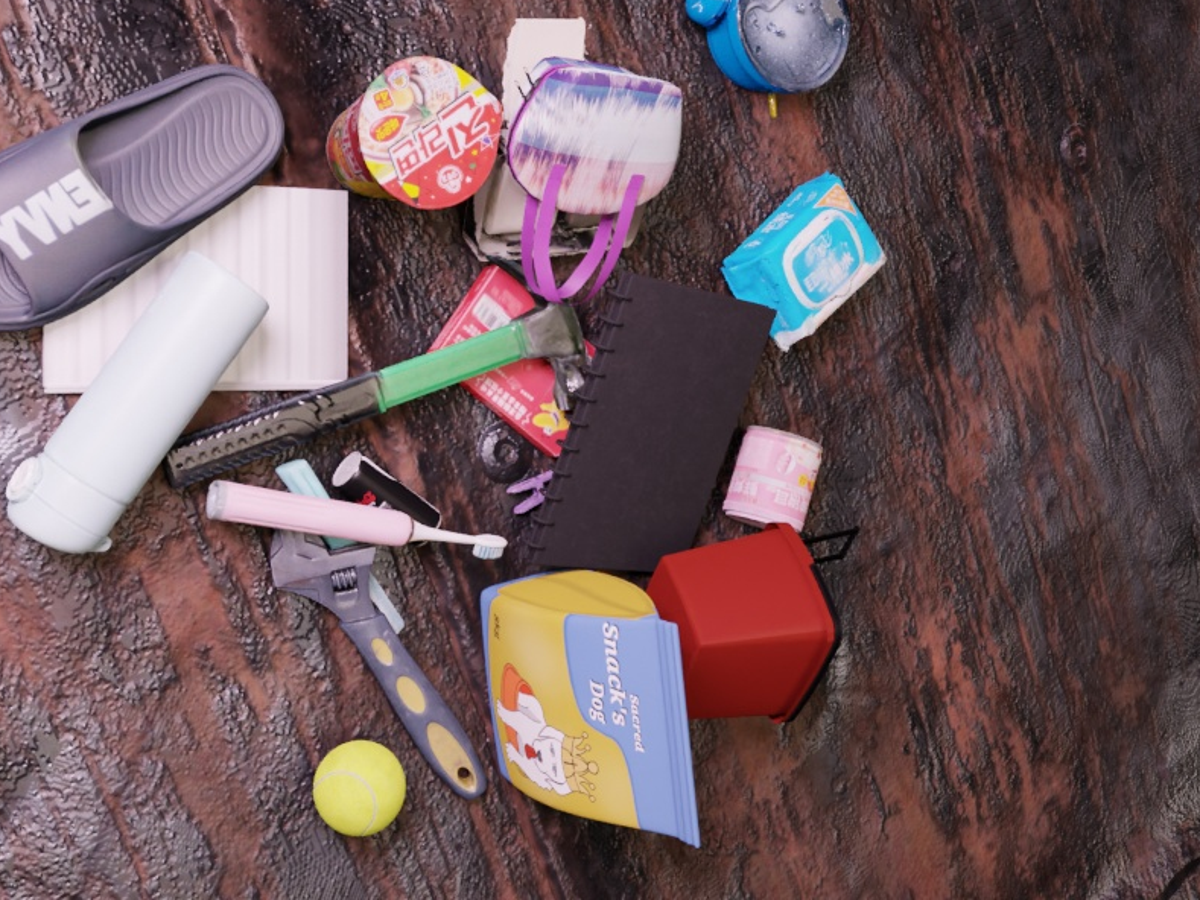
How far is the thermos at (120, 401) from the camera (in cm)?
90.1
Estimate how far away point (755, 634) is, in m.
1.05
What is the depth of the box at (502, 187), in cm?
105.5
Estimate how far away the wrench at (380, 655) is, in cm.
101.9
